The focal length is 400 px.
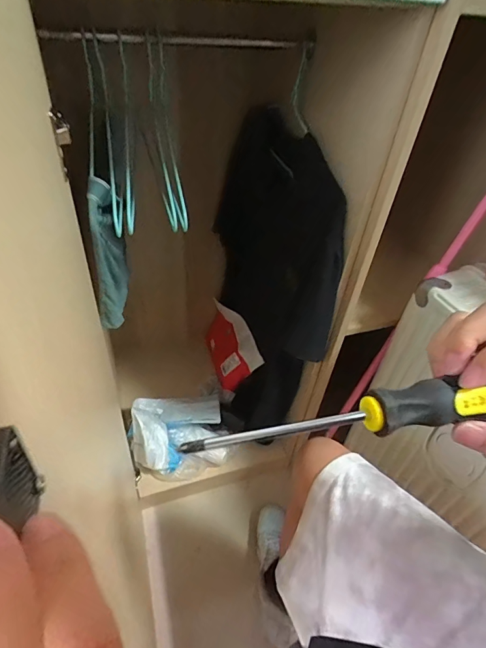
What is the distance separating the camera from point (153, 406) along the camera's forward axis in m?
1.028

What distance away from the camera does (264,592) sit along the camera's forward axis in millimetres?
816

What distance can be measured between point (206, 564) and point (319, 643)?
573 millimetres

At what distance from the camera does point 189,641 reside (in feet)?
2.788

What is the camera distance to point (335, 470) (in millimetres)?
553

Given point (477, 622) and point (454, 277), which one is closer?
point (477, 622)

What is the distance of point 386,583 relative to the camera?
0.456m

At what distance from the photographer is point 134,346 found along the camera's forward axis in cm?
129.1

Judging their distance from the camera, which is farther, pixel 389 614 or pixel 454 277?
pixel 454 277

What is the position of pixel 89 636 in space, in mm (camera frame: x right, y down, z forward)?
(-35, 72, 90)

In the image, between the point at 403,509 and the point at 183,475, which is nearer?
the point at 403,509

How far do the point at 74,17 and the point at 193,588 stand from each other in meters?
1.228

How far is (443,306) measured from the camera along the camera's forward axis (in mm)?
618

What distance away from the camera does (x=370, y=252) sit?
3.186 ft

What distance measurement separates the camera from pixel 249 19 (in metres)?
0.581

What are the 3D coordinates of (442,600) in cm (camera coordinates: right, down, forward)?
(21.3, 29.6, 42.2)

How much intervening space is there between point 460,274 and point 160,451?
0.748 meters

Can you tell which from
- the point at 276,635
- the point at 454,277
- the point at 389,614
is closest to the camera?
the point at 389,614

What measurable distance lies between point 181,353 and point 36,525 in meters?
1.231

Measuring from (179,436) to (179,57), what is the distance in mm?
874

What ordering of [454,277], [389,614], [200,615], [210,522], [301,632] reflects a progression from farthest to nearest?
[210,522] > [200,615] > [454,277] > [301,632] > [389,614]

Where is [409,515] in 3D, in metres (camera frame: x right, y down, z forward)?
(0.212, 0.243, 0.501)

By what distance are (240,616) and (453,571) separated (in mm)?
649
